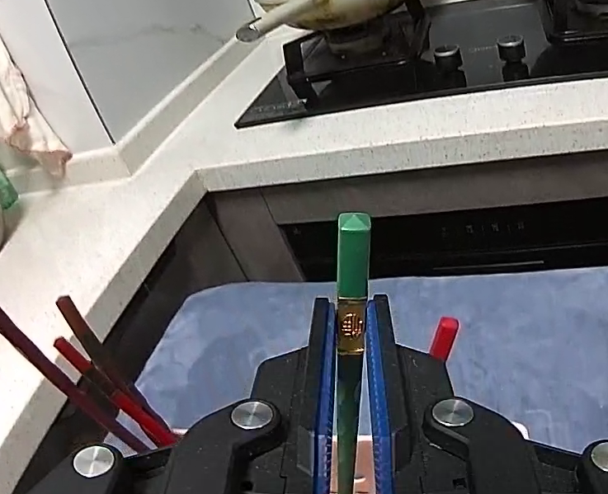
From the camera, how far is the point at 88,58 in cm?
70.5

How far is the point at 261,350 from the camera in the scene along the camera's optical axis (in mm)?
493

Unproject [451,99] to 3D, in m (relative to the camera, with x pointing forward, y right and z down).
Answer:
(0.630, 0.193, -0.192)

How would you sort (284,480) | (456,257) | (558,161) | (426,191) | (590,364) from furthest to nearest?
(456,257) > (426,191) > (558,161) > (590,364) > (284,480)

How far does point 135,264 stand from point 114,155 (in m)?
0.241

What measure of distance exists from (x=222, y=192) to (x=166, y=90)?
0.882 feet

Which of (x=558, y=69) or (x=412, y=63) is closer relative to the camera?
(x=558, y=69)

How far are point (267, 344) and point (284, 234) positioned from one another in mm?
307

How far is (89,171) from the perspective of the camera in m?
0.806

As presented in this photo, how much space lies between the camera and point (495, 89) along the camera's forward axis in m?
0.609

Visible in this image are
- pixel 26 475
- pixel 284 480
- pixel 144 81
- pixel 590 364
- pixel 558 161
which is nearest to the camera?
pixel 284 480

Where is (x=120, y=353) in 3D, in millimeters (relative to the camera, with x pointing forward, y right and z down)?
(581, -222, 131)

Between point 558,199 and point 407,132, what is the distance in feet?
0.692

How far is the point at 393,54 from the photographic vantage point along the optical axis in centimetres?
78.0

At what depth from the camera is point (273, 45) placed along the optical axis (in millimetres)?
1106

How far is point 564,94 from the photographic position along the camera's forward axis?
1.788 ft

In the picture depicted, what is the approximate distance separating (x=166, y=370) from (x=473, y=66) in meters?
0.570

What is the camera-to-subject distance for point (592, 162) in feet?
1.750

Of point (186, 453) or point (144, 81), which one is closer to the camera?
point (186, 453)

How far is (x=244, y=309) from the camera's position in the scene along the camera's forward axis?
1.786 feet

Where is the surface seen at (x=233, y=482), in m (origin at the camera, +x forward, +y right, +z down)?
(0.066, -0.010, 0.033)

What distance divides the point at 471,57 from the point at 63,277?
658mm

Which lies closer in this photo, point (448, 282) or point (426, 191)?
point (448, 282)
